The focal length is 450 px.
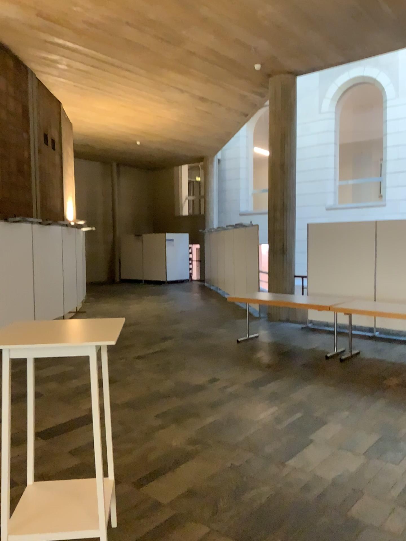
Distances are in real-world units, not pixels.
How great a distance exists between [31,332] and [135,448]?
5.66 feet

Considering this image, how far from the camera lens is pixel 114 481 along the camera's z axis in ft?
9.74

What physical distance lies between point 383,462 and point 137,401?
2287 mm

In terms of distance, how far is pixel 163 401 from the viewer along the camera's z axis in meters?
4.44

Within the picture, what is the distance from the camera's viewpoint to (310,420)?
13.0 feet

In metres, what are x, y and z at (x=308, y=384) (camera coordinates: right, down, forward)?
(1.16, 1.30, 4.90)

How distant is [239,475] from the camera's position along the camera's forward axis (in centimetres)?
306

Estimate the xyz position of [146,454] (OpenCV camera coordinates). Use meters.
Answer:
(-0.42, 1.41, 3.35)

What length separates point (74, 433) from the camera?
12.2ft

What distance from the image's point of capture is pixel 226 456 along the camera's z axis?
332 cm

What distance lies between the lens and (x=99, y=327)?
2236 millimetres

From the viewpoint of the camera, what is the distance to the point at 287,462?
127 inches

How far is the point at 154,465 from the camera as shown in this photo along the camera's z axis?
319 cm

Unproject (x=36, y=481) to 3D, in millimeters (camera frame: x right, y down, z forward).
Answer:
(-1003, 1312, 2725)
